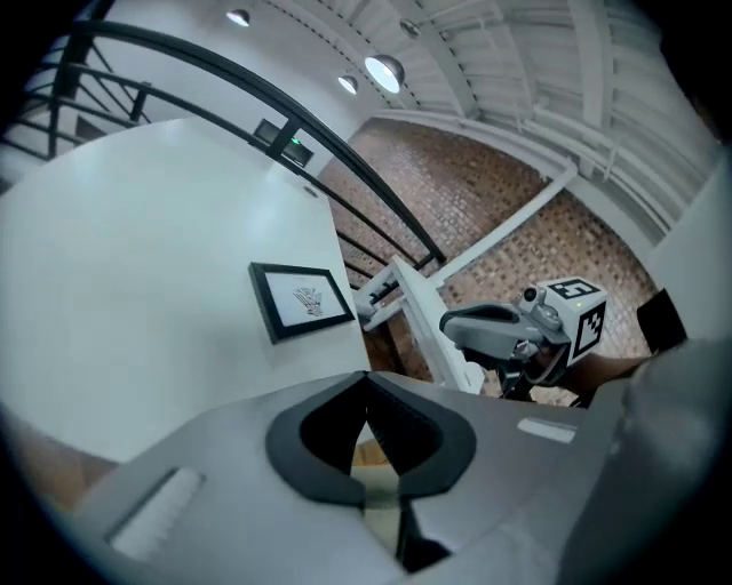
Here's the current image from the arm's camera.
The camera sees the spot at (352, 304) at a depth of 33.6cm.
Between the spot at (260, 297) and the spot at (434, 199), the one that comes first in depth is the spot at (260, 297).
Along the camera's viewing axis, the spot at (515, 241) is 117.9cm out.
